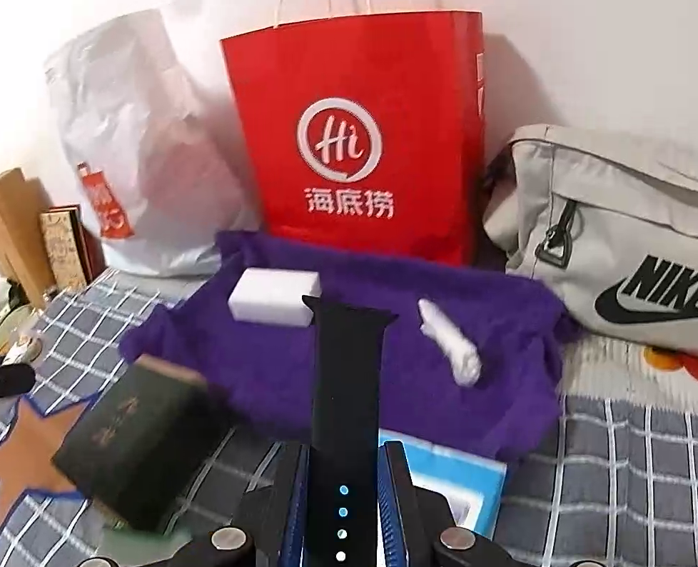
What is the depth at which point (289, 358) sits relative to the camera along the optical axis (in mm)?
387

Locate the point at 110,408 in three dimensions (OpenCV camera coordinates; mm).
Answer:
(-178, 88, 283)

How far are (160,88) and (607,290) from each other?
469 millimetres

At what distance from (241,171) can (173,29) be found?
9.34 inches

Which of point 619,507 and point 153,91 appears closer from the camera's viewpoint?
point 619,507

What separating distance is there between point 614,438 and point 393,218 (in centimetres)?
27.9

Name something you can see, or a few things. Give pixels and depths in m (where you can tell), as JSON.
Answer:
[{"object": "black watch strap", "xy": [343, 500], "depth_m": 0.101}, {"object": "blue box", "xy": [456, 498]}, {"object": "grey Nike bag", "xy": [663, 243], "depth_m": 0.302}, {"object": "dark green box", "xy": [142, 435], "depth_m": 0.261}]

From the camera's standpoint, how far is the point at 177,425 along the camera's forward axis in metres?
0.279

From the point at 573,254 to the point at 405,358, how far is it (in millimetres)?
177

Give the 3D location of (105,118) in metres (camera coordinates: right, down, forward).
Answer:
(-0.249, -0.181, 0.387)

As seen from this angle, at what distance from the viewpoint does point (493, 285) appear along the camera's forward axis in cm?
39.6

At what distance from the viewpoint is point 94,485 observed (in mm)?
229

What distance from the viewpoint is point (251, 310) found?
1.378 feet

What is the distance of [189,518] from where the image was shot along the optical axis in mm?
269

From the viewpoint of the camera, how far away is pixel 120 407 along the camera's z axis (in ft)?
0.928

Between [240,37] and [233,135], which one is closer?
[240,37]

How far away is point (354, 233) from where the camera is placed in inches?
17.88

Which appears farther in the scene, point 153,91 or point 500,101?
point 500,101
